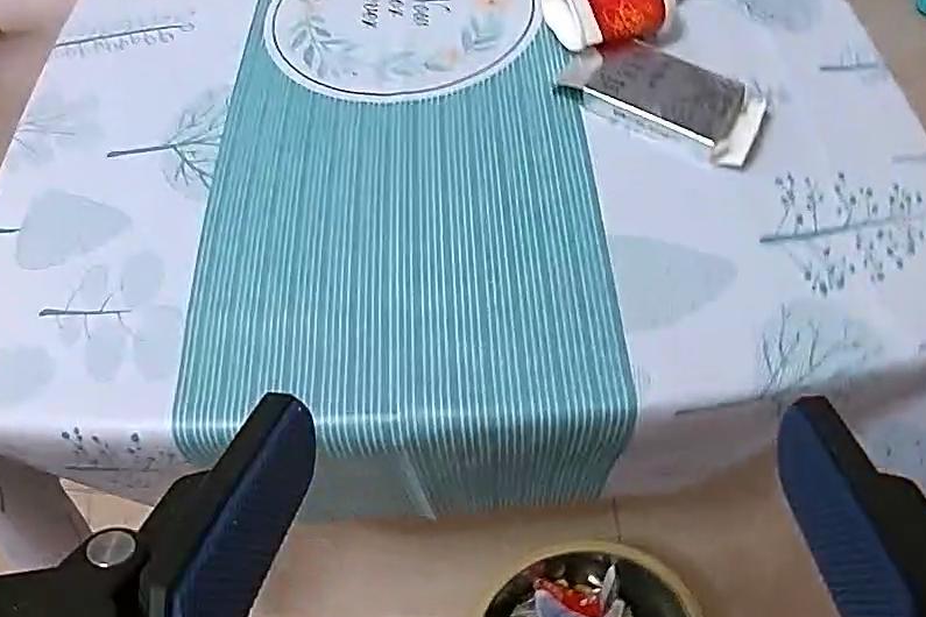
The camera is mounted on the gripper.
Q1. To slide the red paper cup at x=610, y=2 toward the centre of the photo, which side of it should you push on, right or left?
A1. Right.

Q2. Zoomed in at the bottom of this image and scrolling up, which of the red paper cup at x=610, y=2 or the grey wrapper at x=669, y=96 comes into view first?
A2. The grey wrapper.

